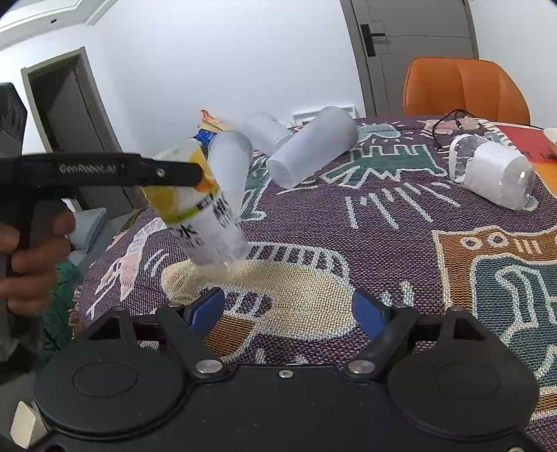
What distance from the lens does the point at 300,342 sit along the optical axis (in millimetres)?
172

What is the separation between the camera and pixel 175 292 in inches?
9.80

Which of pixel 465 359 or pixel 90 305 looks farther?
pixel 90 305

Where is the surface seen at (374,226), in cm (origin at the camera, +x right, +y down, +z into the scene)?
(9.0, -0.5, 25.2)

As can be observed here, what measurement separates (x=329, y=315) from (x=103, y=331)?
15.3 centimetres

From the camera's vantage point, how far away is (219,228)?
21.7 cm

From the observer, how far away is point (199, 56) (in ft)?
5.34

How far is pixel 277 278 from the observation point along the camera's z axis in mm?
231

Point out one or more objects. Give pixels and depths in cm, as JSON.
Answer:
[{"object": "patterned tablecloth", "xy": [383, 243], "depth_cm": 22.9}]

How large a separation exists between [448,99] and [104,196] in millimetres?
3297

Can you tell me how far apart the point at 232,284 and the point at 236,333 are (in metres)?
0.06

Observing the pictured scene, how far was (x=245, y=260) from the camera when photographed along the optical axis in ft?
0.86

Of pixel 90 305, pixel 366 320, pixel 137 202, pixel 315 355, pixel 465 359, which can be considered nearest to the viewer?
pixel 465 359

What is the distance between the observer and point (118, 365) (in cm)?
4.9

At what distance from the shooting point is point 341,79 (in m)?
1.52

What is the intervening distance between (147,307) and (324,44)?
5.898 ft

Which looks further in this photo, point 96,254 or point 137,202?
point 137,202

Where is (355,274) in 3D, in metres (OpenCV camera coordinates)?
(0.059, 0.037, 0.211)
